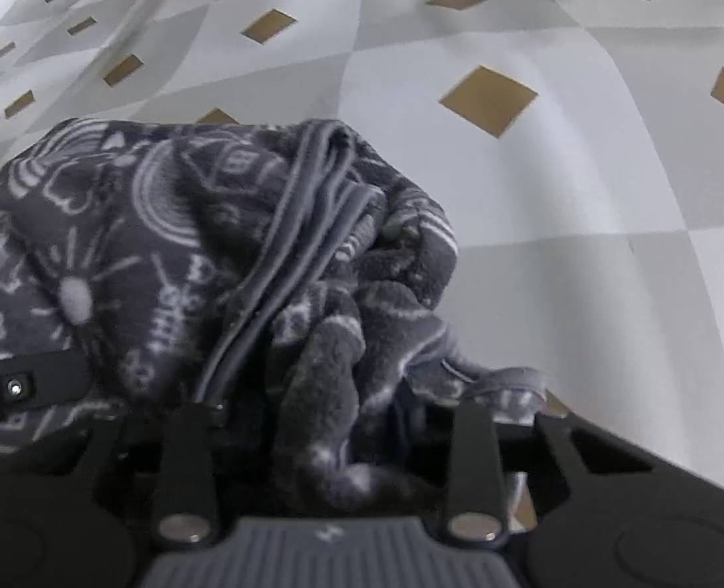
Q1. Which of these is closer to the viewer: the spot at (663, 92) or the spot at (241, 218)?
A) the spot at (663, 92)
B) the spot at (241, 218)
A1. B

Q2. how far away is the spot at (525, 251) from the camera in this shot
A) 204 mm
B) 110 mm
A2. A

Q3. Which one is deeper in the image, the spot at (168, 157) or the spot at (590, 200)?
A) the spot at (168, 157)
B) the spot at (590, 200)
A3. B

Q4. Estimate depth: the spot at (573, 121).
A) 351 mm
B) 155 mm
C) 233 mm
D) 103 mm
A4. C

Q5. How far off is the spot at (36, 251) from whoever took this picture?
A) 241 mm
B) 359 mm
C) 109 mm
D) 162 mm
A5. D

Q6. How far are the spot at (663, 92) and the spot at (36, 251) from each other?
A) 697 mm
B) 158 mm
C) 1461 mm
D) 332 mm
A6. D

